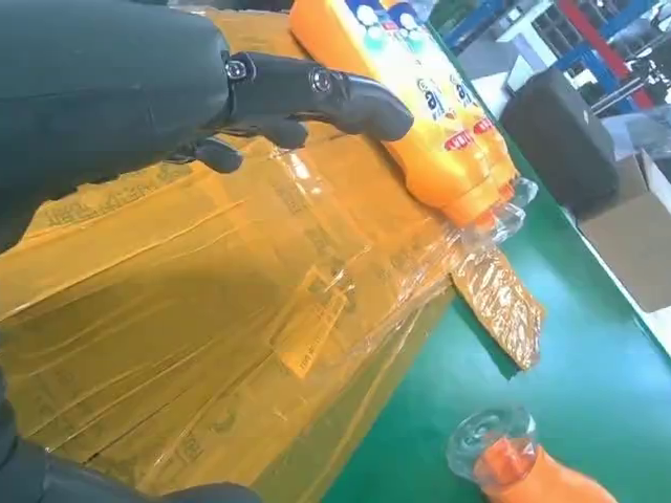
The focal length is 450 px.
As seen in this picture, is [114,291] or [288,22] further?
[288,22]

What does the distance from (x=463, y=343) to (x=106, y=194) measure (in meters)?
0.309

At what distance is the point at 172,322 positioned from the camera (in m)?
0.226

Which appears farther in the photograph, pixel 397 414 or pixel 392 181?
pixel 392 181

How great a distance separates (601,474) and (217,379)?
41.7 cm

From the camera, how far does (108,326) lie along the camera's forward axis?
0.668 ft

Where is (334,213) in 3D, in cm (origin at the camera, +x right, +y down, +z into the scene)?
(-0.1, -3.0, 35.8)

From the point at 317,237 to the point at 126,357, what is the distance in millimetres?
165

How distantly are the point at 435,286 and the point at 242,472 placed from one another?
0.244 m

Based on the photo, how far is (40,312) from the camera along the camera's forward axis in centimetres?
18.7

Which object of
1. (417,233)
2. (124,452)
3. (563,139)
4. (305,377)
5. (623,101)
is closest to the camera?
(124,452)

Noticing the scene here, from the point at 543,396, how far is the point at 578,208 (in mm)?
453

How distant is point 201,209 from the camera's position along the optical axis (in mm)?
274

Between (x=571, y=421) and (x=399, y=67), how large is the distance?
0.384 meters

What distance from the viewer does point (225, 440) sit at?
0.709 feet

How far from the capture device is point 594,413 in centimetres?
50.1

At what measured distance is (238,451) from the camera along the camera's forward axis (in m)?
0.218

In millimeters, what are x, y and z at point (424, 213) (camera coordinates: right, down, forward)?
(86, -38, 446)

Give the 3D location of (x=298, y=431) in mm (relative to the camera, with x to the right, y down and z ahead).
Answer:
(-21, 99, 246)

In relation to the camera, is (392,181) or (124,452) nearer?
(124,452)

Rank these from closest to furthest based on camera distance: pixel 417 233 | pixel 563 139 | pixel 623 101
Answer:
pixel 417 233
pixel 563 139
pixel 623 101

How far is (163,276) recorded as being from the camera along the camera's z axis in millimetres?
234

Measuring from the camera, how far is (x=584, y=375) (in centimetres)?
52.9
